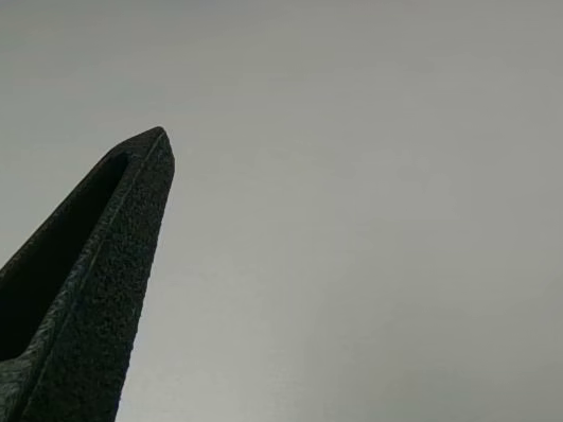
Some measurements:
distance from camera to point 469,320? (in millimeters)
About 251 millimeters.
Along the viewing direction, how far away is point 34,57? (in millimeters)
Around 426 millimeters.
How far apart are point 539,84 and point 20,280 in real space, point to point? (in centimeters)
~31.4 centimeters
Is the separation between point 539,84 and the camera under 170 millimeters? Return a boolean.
false
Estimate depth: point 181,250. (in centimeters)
Roughly 29.9 centimeters from the viewpoint.
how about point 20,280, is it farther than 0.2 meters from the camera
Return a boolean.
false
